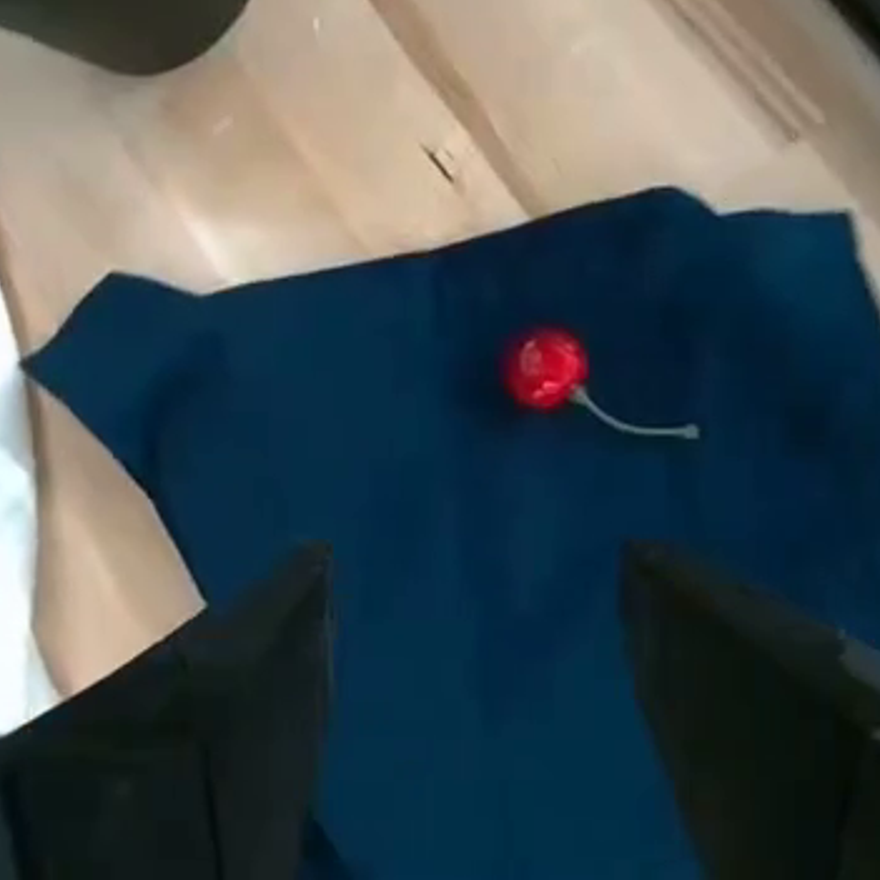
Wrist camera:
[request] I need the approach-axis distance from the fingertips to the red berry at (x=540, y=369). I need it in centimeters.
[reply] 11.1
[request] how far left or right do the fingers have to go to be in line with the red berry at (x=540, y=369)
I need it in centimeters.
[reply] right 2.3
